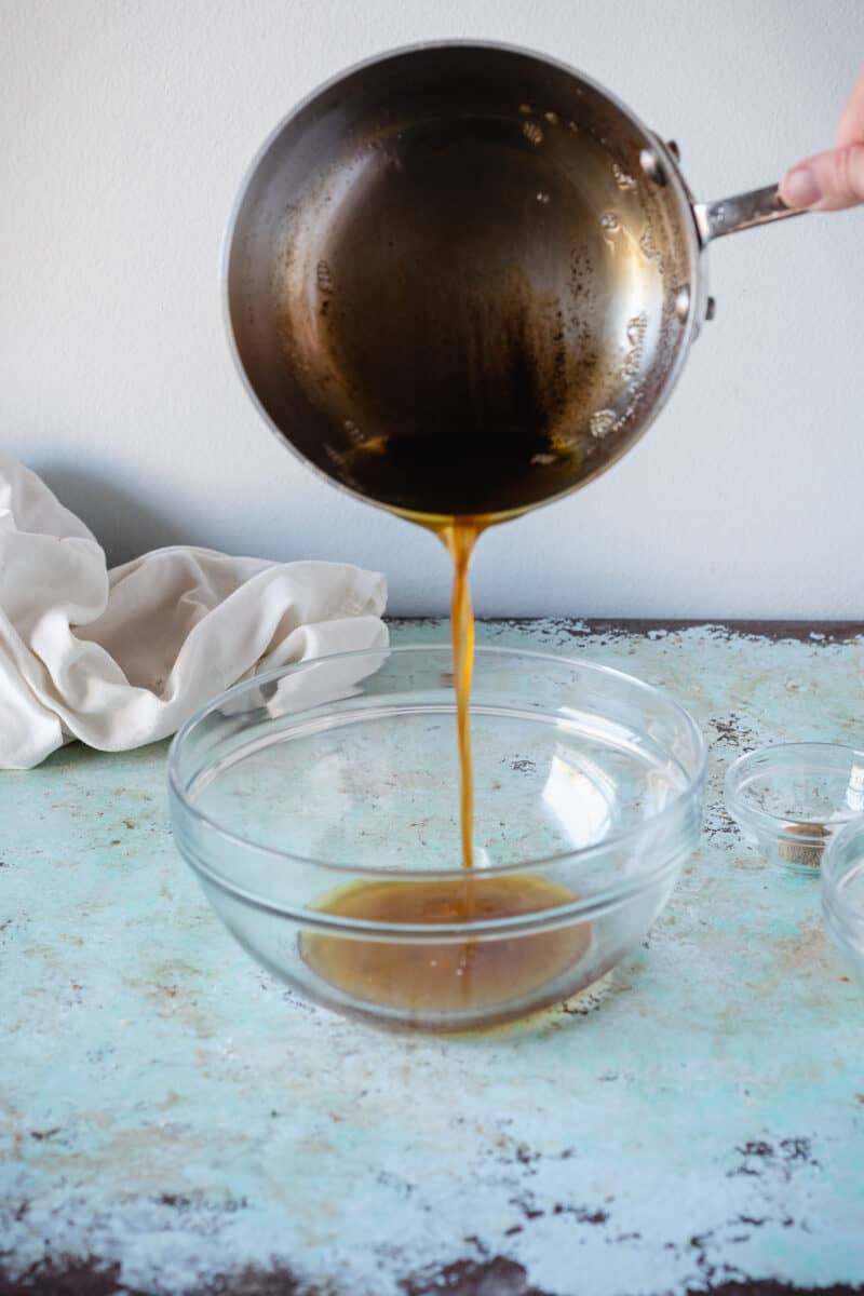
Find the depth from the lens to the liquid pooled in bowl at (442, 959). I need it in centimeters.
The liquid pooled in bowl at (442, 959) sits about 70.5 cm away.
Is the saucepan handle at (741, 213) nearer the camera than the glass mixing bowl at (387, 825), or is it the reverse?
The closer one is the saucepan handle.
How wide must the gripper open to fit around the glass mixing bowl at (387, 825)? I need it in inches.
Probably around 8.6 in.
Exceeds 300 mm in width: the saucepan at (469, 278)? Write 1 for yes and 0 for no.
0
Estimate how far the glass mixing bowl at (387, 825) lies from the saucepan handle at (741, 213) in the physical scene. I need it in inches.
I get 12.3 in.
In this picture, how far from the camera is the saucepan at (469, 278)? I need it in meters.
Its depth is about 0.735 m.
